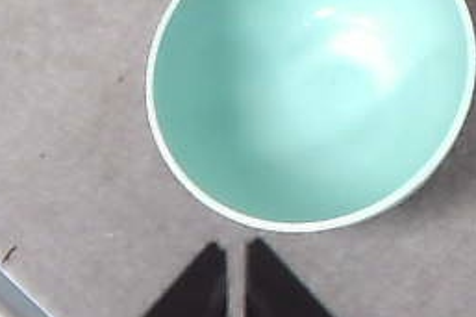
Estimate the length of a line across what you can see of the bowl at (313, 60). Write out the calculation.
Real size ≈ 12.0 cm
Opposite edges: (147, 73), (475, 73)
Size in pixels = 475 - 147 = 328 px
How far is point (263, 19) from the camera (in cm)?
34.6
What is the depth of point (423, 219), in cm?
31.9
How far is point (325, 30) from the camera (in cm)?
35.1
